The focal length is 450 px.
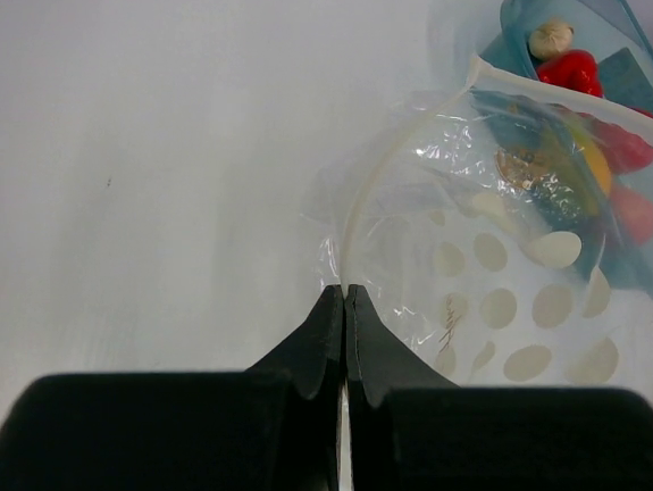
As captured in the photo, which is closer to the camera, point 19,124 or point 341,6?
point 19,124

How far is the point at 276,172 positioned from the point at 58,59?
155 mm

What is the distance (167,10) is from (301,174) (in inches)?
5.96

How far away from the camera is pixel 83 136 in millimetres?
279

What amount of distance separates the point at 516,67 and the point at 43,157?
0.370 m

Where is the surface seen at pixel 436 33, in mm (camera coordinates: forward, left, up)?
(454, -115, 221)

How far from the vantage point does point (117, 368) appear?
0.870 ft

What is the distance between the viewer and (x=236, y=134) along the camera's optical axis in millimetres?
327

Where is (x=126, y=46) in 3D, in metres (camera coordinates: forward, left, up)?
(0.302, 0.136, 0.136)

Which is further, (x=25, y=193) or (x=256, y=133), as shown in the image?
(x=256, y=133)

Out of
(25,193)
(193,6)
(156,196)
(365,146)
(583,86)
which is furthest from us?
(583,86)

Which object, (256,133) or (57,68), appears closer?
(57,68)

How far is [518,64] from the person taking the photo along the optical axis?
37.8 centimetres

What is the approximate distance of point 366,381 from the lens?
0.075 metres

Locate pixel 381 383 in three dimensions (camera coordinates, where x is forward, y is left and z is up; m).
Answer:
(0.074, -0.009, -0.023)

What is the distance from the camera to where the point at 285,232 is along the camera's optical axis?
332 millimetres

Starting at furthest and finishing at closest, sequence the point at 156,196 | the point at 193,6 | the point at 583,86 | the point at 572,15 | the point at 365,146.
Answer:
the point at 572,15, the point at 583,86, the point at 365,146, the point at 193,6, the point at 156,196

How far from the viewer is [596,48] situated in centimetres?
52.3

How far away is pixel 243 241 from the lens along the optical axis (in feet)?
1.035

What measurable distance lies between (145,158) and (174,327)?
0.112 m

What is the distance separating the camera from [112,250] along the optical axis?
276mm

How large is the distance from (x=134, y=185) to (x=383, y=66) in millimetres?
250

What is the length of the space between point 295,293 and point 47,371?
0.515ft
